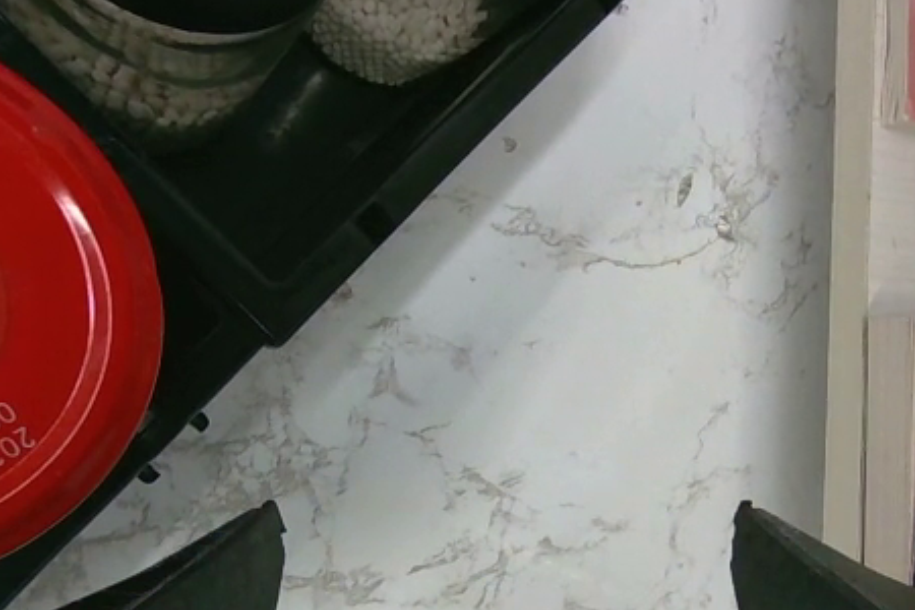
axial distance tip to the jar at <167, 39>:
0.066 m
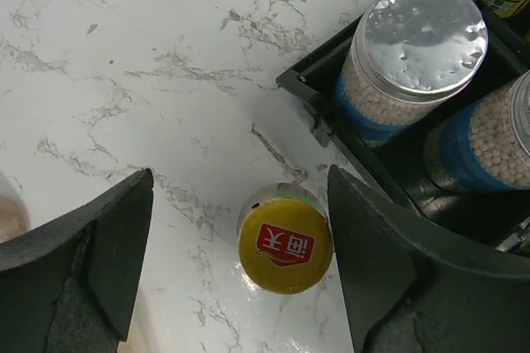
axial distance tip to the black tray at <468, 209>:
0.070 m
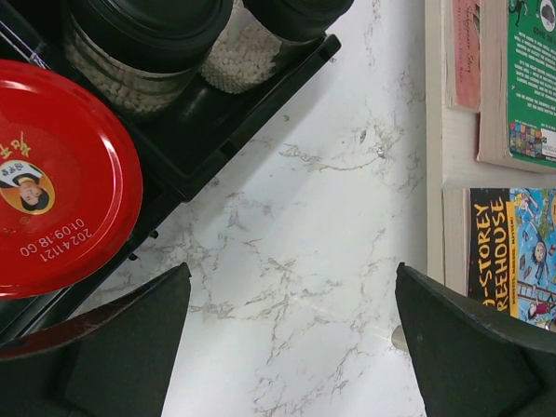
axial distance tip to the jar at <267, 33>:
0.121 m
